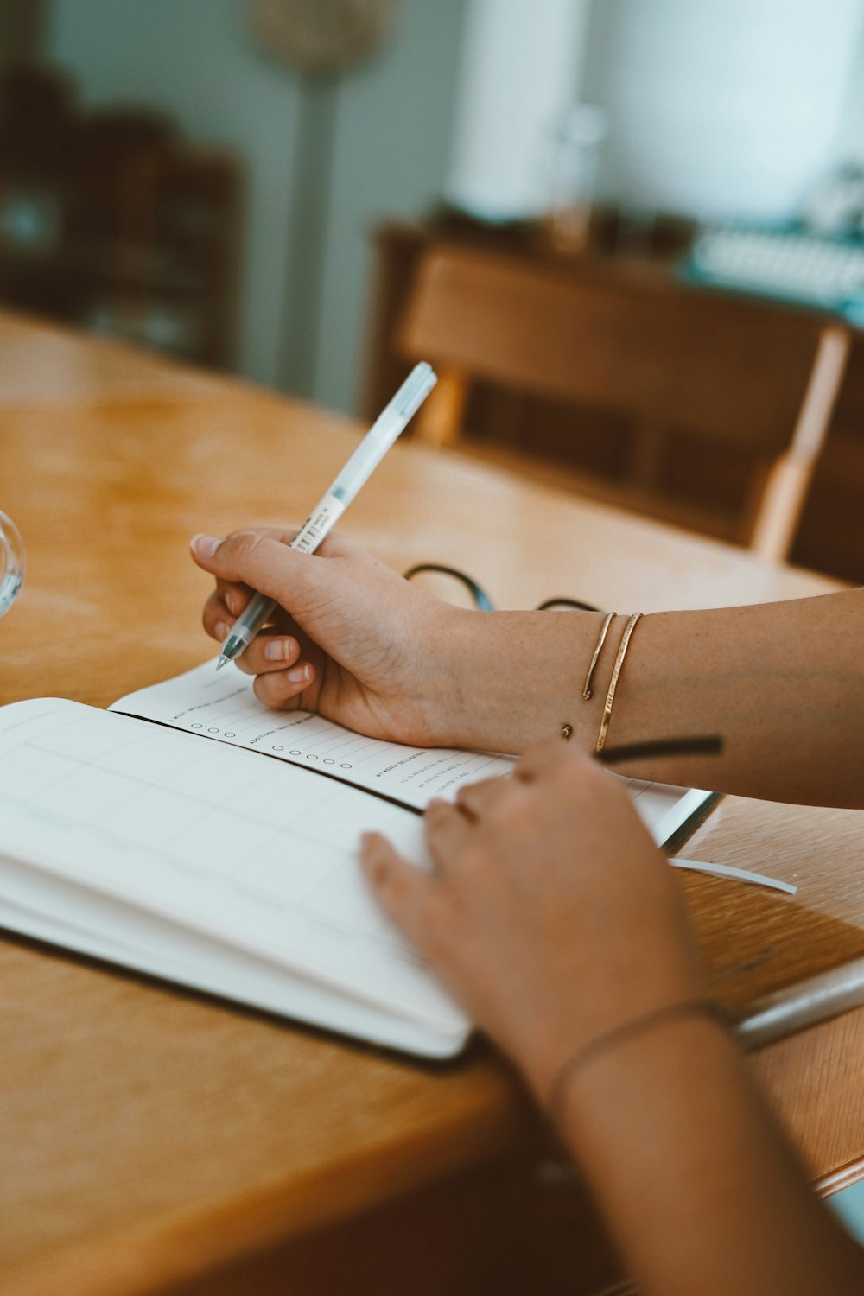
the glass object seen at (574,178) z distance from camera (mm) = 2563
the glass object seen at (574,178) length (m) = 0.190
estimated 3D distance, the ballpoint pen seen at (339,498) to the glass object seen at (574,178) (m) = 1.916
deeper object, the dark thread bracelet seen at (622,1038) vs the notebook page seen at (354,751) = notebook page
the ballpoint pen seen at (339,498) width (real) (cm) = 0.9
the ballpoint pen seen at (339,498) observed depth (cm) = 74.1
